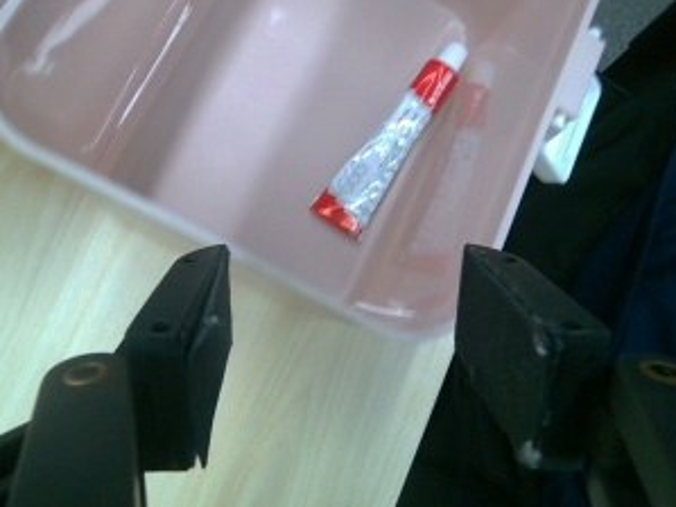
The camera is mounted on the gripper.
Estimate the real-world distance between point (x=412, y=406) and point (x=383, y=96). A rough figure will do. Don't use digits.
eighteen centimetres
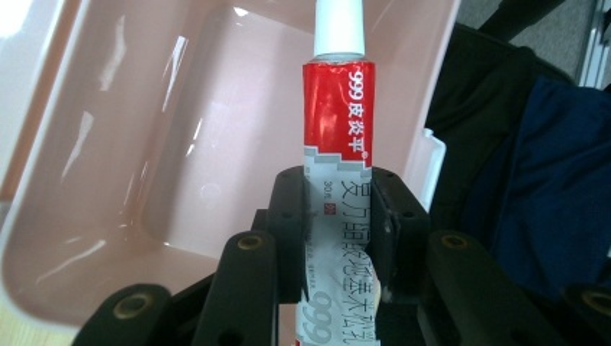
Estimate the real-world distance between point (x=441, y=221) and point (x=552, y=100). A rough figure will do. Don't use digits.
eighteen centimetres
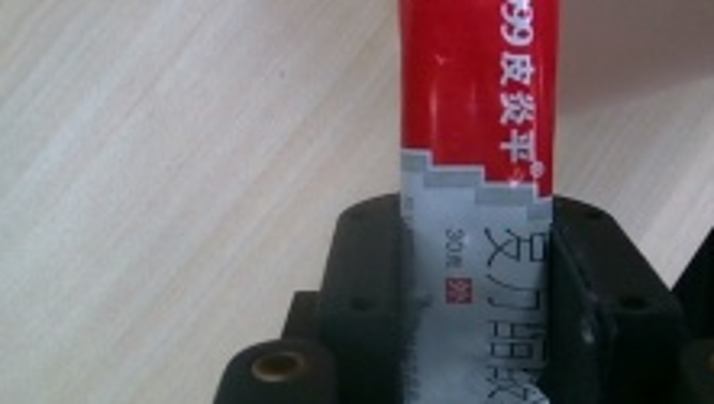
Estimate the real-world distance between point (x=1, y=159) and point (x=121, y=321). A rough figure will do. Don't use digits.
six centimetres
